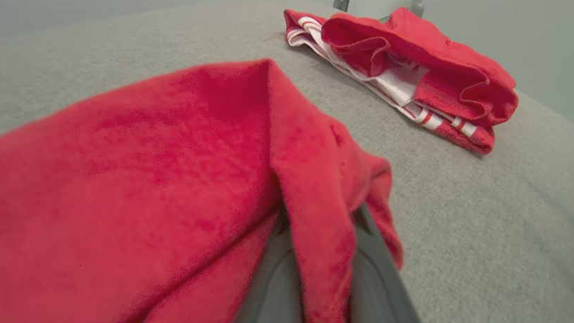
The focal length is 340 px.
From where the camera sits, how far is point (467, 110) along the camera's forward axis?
0.787 feet

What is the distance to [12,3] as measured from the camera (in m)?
0.507

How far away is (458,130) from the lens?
24.3cm

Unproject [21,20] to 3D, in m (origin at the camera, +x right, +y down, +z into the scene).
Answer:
(-0.378, -0.202, 0.527)

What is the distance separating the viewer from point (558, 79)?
0.840 metres

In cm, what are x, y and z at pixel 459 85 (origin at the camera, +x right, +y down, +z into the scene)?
(12.7, -5.7, 23.9)

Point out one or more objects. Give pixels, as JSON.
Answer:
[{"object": "garment", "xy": [94, 204]}]

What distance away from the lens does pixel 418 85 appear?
25.3 cm

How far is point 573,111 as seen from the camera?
0.828 m

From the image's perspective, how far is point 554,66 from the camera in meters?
0.835

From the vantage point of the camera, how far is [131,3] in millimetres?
630

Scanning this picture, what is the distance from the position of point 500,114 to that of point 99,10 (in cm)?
62.5
